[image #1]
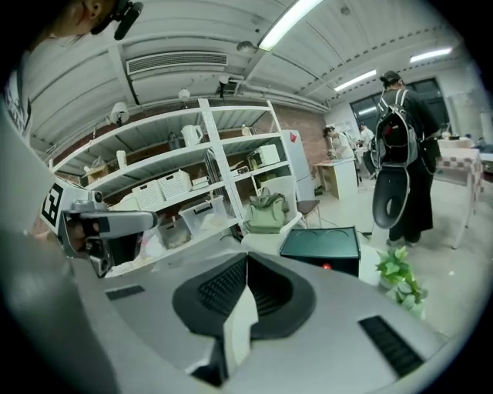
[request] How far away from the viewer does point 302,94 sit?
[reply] 2.4 m
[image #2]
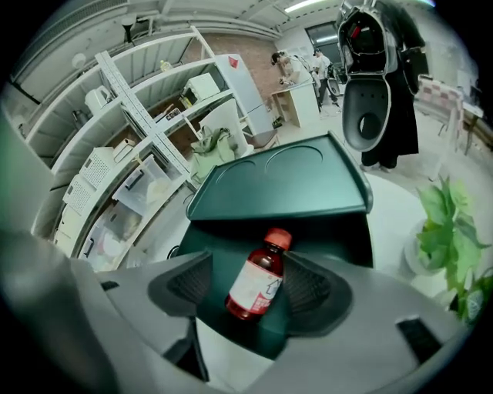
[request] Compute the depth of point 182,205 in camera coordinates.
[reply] 1.5 m
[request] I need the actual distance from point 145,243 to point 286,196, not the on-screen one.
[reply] 1.9 m
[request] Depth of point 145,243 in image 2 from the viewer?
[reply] 1.2 m
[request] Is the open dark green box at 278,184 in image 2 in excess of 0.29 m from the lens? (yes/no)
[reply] No
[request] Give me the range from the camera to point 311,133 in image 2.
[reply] 1.5 m
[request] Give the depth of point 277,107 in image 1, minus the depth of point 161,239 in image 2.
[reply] 1.2 m
